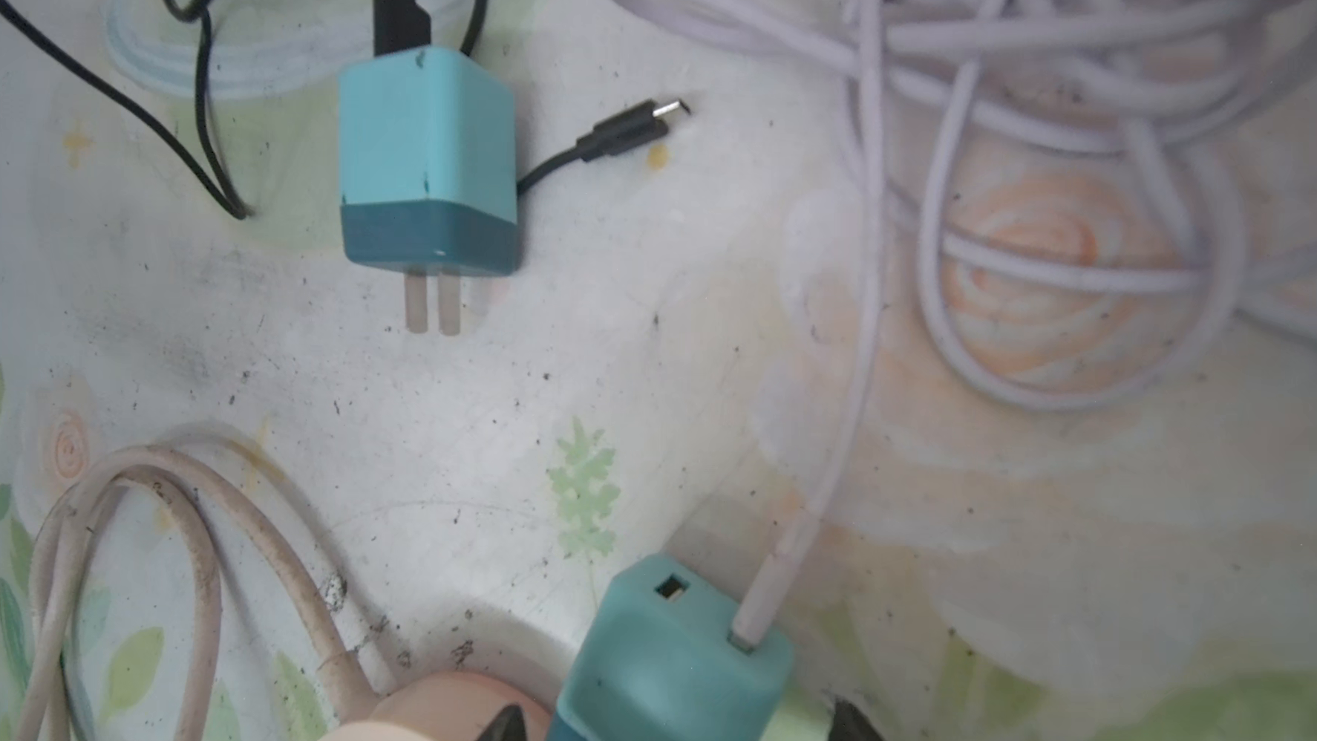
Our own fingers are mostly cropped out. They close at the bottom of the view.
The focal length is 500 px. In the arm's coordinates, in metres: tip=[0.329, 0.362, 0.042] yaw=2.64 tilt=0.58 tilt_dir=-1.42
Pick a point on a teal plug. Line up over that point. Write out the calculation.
Teal plug: pixel (669, 701)
Spot straight below the gripper: (690, 712)
Gap right in the image: about -0.005 m
Gap up in the image: about 0.001 m
Image right, in the arm's axes = (cos(yaw), sin(yaw)) = (cos(2.64), sin(2.64)) = (-0.877, 0.481)
Image up, in the arm's axes = (-sin(yaw), cos(yaw)) = (-0.481, -0.877)
Move = gap right * image right + gap up * image up = -0.005 * (-0.877, 0.481) + 0.001 * (-0.481, -0.877) = (0.004, -0.003) m
Target = tip + move = (0.329, 0.362) + (0.004, -0.003) = (0.333, 0.359) m
Distance to move = sqrt(0.004^2 + (-0.003)^2) = 0.005 m
Lined up before the move (within 0.02 m)? 0.005 < 0.02, so yes
